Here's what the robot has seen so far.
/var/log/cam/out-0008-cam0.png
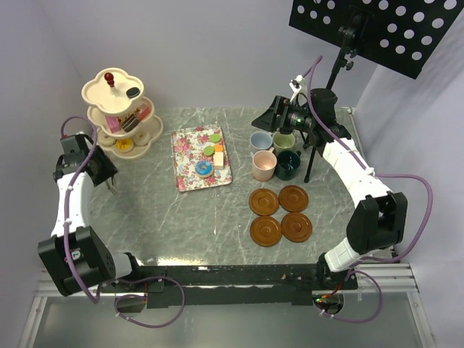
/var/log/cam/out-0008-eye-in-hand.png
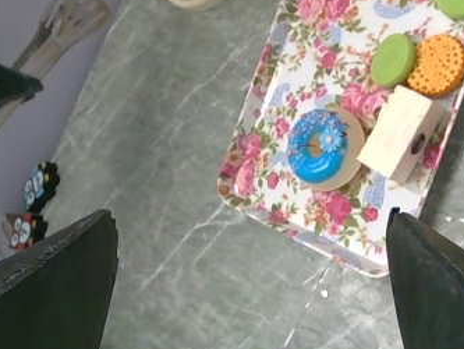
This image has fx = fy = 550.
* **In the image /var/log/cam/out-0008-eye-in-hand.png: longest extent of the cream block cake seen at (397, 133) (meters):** 0.064
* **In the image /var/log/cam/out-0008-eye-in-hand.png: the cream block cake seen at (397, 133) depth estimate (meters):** 0.404
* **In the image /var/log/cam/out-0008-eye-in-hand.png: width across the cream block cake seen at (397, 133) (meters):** 0.039
